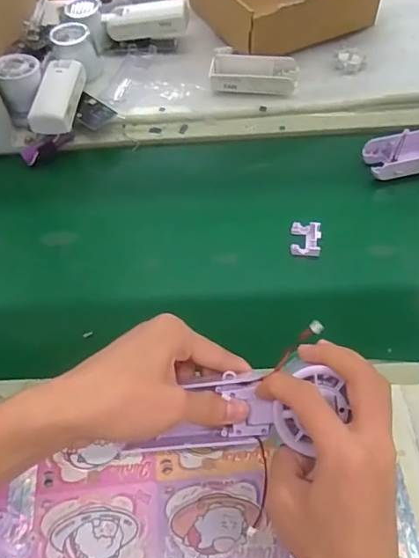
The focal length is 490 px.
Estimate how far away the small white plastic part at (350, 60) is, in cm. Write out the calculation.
Opposite edges: (335, 61), (365, 61)
Actual size ≈ 4.0 cm
Apparent size = 365 − 335 = 30 px
Distance from the camera = focal length × actual size ÷ apparent size = 490 × 4.0 ÷ 30 = 65.3 cm
